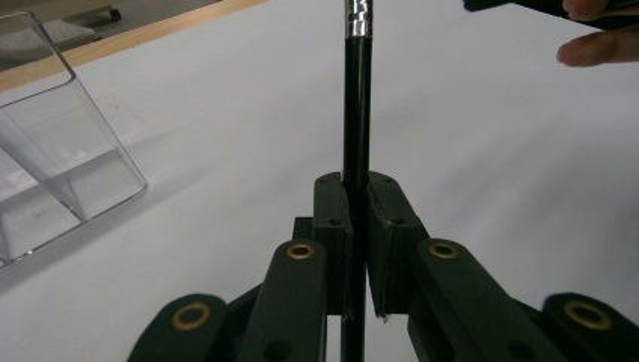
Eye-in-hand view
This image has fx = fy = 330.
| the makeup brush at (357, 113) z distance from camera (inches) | 3 |
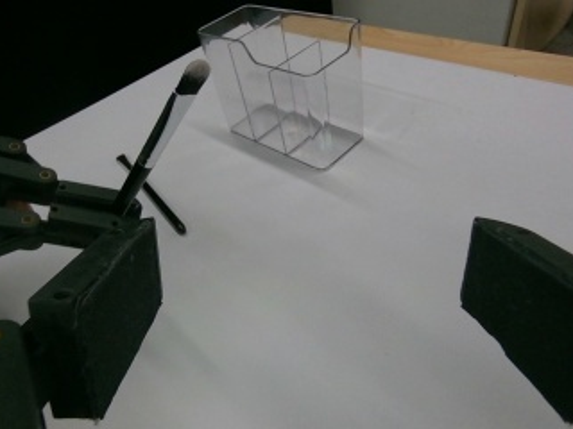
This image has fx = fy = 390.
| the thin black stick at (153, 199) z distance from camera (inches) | 13 |
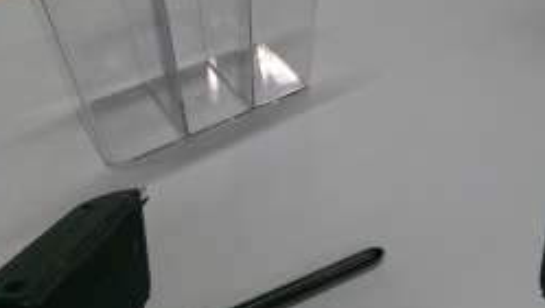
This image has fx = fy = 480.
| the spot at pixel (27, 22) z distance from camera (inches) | 13 |
